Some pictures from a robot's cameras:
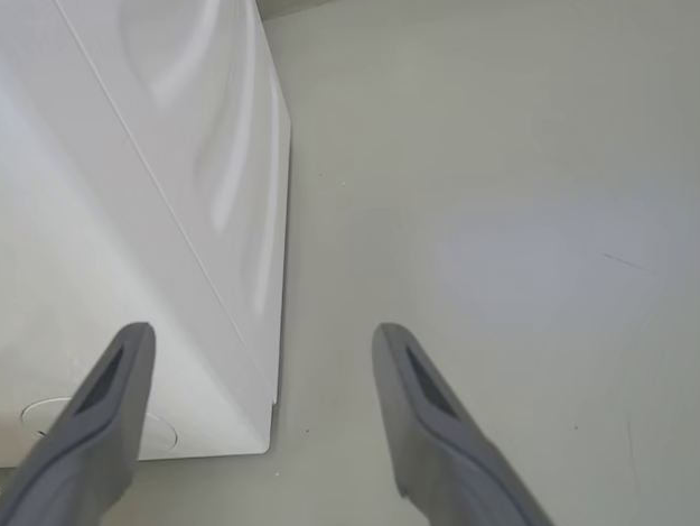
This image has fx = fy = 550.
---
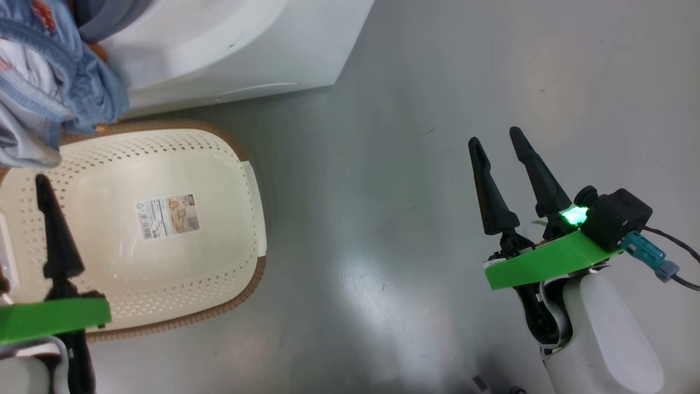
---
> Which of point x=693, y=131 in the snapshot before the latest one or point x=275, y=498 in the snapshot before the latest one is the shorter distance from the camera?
Point x=275, y=498 in the snapshot before the latest one.
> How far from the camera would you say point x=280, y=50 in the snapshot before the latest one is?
Roughly 73.9 cm.
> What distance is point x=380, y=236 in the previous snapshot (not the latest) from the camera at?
Roughly 50.3 cm.
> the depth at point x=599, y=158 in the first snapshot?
Roughly 50.8 cm.
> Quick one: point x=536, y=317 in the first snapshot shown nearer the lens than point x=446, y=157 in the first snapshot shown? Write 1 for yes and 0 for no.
1
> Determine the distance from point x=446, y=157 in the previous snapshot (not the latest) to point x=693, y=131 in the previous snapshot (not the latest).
Roughly 19.8 cm.
